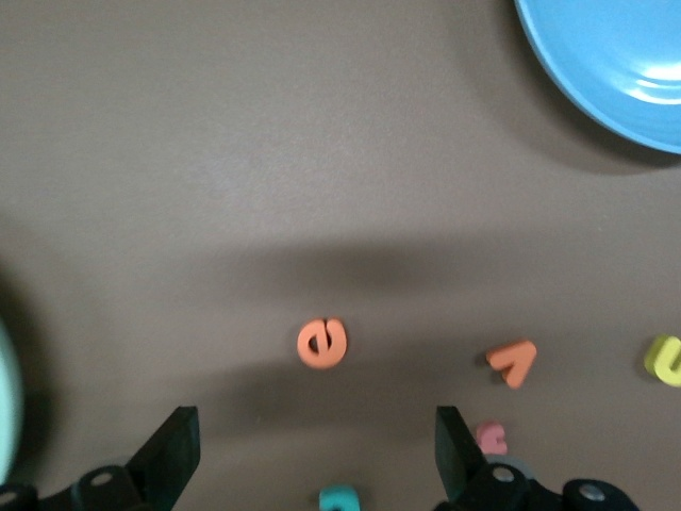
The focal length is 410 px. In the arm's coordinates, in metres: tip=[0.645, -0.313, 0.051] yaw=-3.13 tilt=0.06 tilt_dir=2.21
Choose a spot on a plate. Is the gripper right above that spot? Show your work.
Plate: pixel (611, 53)
Spot straight below the gripper: (320, 365)
Offset right in the picture ~ 0.152 m
Offset up in the picture ~ 0.157 m
Picture right, in the arm's axes = (cos(yaw), sin(yaw)) = (cos(-3.13), sin(-3.13)) = (-1.000, -0.012)
Picture up, in the arm's axes = (-sin(yaw), cos(yaw)) = (0.012, -1.000)
Move = offset right * picture right + offset up * picture up = 0.152 * (-1.000, -0.012) + 0.157 * (0.012, -1.000) = (-0.150, -0.159) m
Target = tip + move = (0.645, -0.313) + (-0.150, -0.159) = (0.495, -0.472) m
Distance to move = sqrt((-0.150)**2 + (-0.159)**2) = 0.219 m
Lined up (within 0.02 m)? 0.219 >= 0.02, so no
